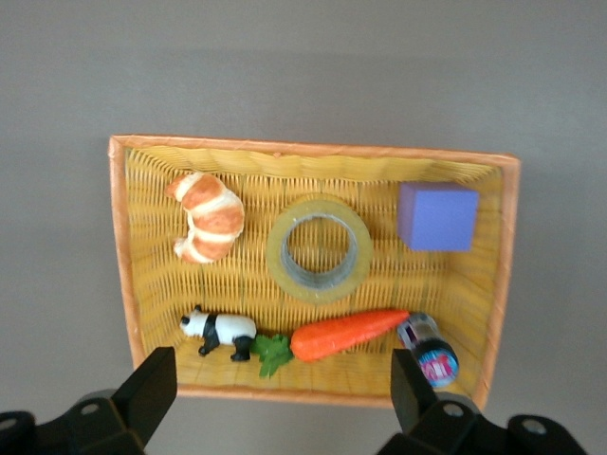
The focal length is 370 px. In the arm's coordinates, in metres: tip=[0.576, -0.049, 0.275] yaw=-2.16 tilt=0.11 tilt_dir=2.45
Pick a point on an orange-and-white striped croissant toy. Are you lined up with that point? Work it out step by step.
Orange-and-white striped croissant toy: pixel (213, 209)
Spot straight below the gripper: (300, 238)
Gap right in the image ≈ -0.086 m
Gap up in the image ≈ 0.044 m
Image right, in the arm's axes = (cos(yaw), sin(yaw)) = (cos(-2.16), sin(-2.16)) = (-0.556, -0.831)
Image up, in the arm's axes = (-sin(yaw), cos(yaw)) = (0.831, -0.556)
Move = gap right × image right + gap up × image up = -0.086 × (-0.556, -0.831) + 0.044 × (0.831, -0.556) = (0.084, 0.047) m
Target = tip + move = (0.576, -0.049) + (0.084, 0.047) = (0.660, -0.002) m
Distance to move = √(0.084² + 0.047²) = 0.096 m
Lined up (within 0.02 m)? 0.096 ≥ 0.02, so no
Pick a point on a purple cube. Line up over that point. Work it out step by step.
Purple cube: pixel (437, 212)
Spot straight below the gripper: (300, 238)
Gap right in the image ≈ 0.137 m
Gap up in the image ≈ 0.038 m
Image right, in the arm's axes = (cos(yaw), sin(yaw)) = (cos(-2.16), sin(-2.16)) = (-0.556, -0.831)
Image up, in the arm's axes = (-sin(yaw), cos(yaw)) = (0.831, -0.556)
Move = gap right × image right + gap up × image up = 0.137 × (-0.556, -0.831) + 0.038 × (0.831, -0.556) = (-0.045, -0.135) m
Target = tip + move = (0.576, -0.049) + (-0.045, -0.135) = (0.531, -0.184) m
Distance to move = √((-0.045)² + (-0.135)²) = 0.142 m
Lined up to begin with (within 0.02 m)? 0.142 ≥ 0.02, so no
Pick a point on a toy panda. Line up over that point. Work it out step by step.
Toy panda: pixel (220, 329)
Spot straight below the gripper: (300, 238)
Gap right in the image ≈ -0.094 m
Gap up in the image ≈ -0.100 m
Image right, in the arm's axes = (cos(yaw), sin(yaw)) = (cos(-2.16), sin(-2.16)) = (-0.556, -0.831)
Image up, in the arm's axes = (-sin(yaw), cos(yaw)) = (0.831, -0.556)
Move = gap right × image right + gap up × image up = -0.094 × (-0.556, -0.831) + (-0.100) × (0.831, -0.556) = (-0.031, 0.134) m
Target = tip + move = (0.576, -0.049) + (-0.031, 0.134) = (0.545, 0.085) m
Distance to move = √((-0.031)² + 0.134²) = 0.138 m
Lined up to begin with (within 0.02 m)? 0.138 ≥ 0.02, so no
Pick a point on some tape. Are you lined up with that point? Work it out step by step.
Tape: pixel (308, 286)
Spot straight below the gripper: (300, 238)
Gap right in the image ≈ 0.009 m
Gap up in the image ≈ -0.043 m
Image right, in the arm's axes = (cos(yaw), sin(yaw)) = (cos(-2.16), sin(-2.16)) = (-0.556, -0.831)
Image up, in the arm's axes = (-sin(yaw), cos(yaw)) = (0.831, -0.556)
Move = gap right × image right + gap up × image up = 0.009 × (-0.556, -0.831) + (-0.043) × (0.831, -0.556) = (-0.041, 0.016) m
Target = tip + move = (0.576, -0.049) + (-0.041, 0.016) = (0.535, -0.033) m
Distance to move = √((-0.041)² + 0.016²) = 0.044 m
Lined up (within 0.02 m)? 0.044 ≥ 0.02, so no
